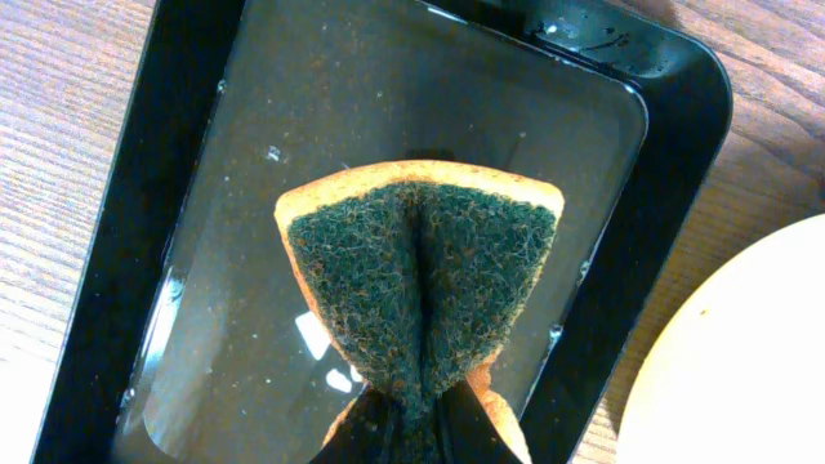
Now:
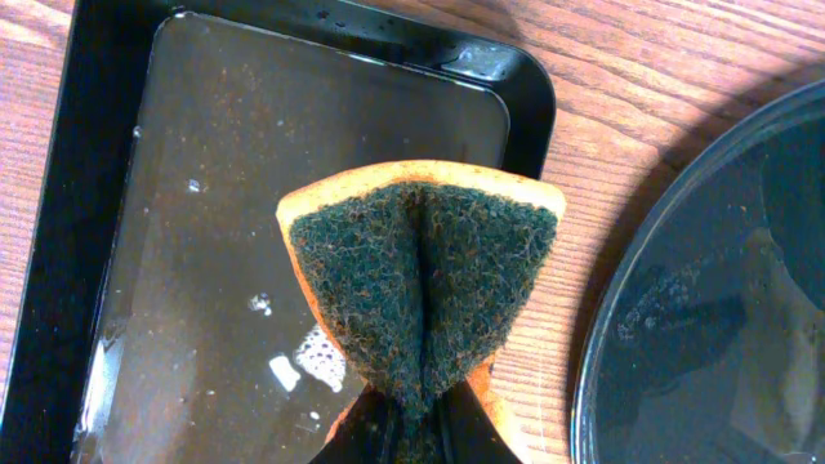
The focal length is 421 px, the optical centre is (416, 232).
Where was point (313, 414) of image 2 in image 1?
hidden
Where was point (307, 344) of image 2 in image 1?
hidden
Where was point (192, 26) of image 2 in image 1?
out of view
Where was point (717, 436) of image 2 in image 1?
out of view
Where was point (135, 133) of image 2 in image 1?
[220, 88]
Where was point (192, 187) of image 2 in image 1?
[272, 155]
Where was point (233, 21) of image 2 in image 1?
out of view
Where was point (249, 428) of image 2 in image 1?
[298, 424]
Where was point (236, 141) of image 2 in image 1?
[327, 110]
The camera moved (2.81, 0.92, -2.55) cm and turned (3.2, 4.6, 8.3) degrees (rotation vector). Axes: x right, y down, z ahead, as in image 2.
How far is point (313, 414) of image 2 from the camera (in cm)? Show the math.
Same point in image 1: hidden, so can't triangulate
Depth ≈ 21.2 cm
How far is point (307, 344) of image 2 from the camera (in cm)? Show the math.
Same point in image 1: hidden, so can't triangulate
Depth ≈ 20.9 cm
